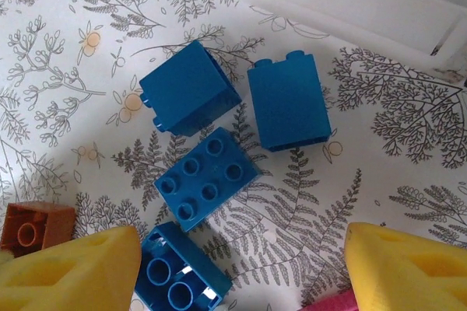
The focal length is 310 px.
<question>Is the small orange-brown plastic brick found on the right side of the jaws from the camera's view? (Y/N)</question>
<answer>N</answer>
